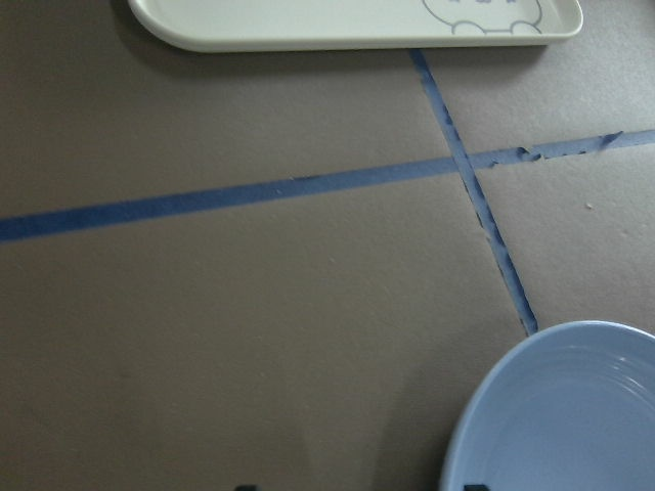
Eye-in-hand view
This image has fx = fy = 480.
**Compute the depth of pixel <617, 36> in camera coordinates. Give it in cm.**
~36.5 centimetres

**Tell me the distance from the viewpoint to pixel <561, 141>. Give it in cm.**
~30.4 centimetres

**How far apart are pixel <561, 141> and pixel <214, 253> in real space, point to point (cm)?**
~23.1 centimetres

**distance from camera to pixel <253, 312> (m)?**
~0.206 metres

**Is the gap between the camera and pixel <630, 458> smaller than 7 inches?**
No

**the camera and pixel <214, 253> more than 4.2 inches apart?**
Yes

